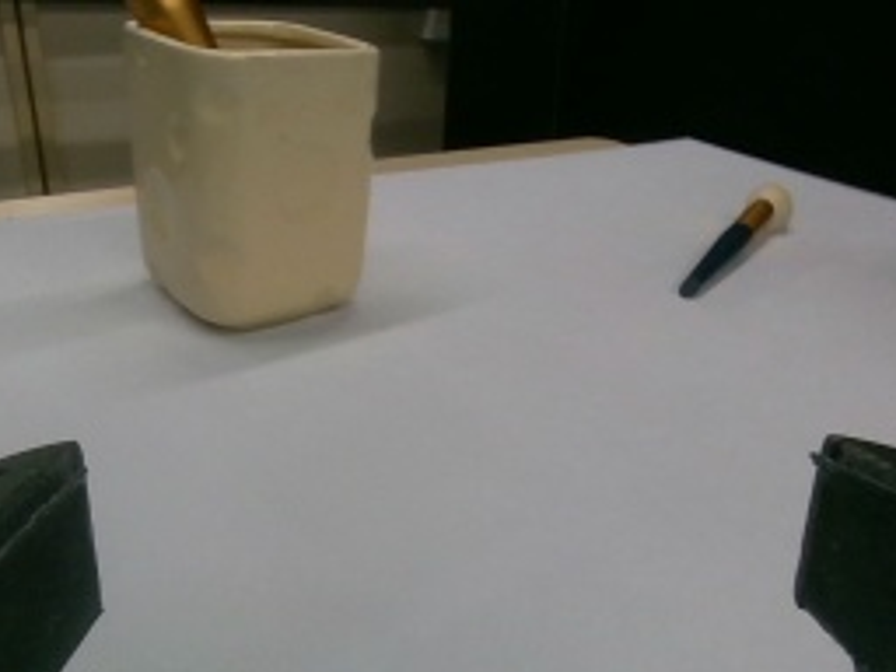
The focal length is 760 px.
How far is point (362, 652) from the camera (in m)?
0.19
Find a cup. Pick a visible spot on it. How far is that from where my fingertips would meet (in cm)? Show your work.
Where the fingertips would meet: pixel (436, 470), depth: about 11.4 cm
Cup: pixel (253, 110), depth: about 26.7 cm
Forward = object depth - fingertip depth = 26.7 - 11.4 = 15.3 cm
Right of the fingertips: about -5.1 cm
Down from the fingertips: about -11.7 cm
Total distance = sqrt(forward^2 + right^2 + down^2) = sqrt(15.3^2 + (-5.1)^2 + (-11.7)^2) = 19.9 cm
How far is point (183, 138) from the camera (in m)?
0.27
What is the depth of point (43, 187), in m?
1.42
